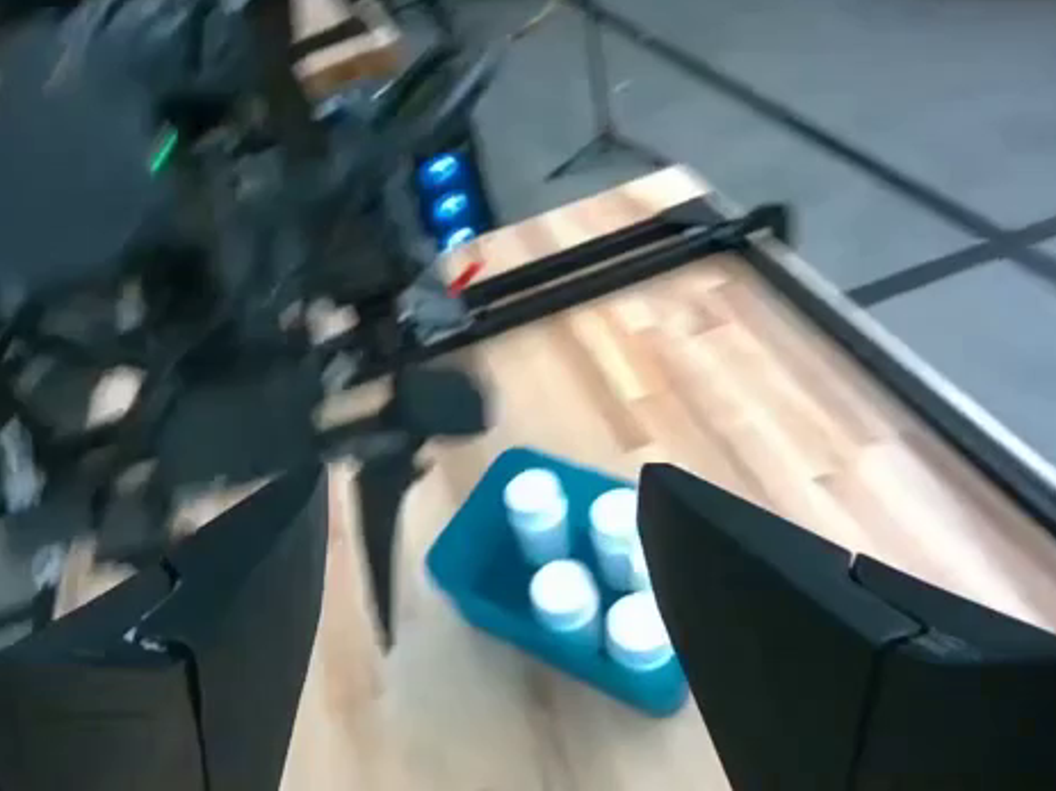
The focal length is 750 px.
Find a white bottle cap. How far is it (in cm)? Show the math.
Location: (639, 643)
Endpoints: (621, 598), (647, 669)
Size in pixels = √((647 - 621)² + (669 - 598)²) = 76 px
Actual size ≈ 4.1 cm
Depth = focal length × actual size / size in pixels = 750 × 4.1 / 76 = 40.5 cm
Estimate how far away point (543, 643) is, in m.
0.465
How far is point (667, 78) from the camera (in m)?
3.088
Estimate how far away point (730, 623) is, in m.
0.082
